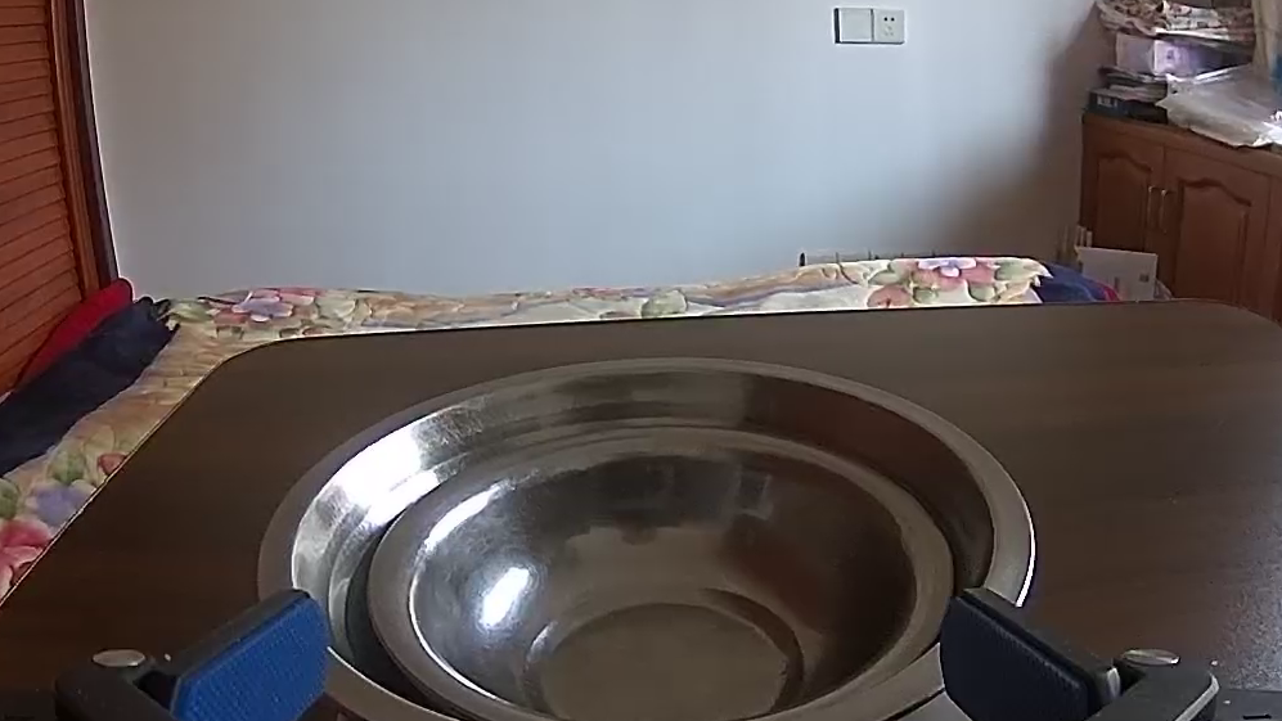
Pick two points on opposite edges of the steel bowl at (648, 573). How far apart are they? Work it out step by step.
True span ≈ 13.9 cm
Opposite edges: (368, 603), (948, 548)
Span in pixels = √((948 − 368)² + (603 − 548)²) = 583 px
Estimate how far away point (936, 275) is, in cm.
154.9
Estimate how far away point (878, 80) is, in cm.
221.9
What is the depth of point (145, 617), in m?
0.307
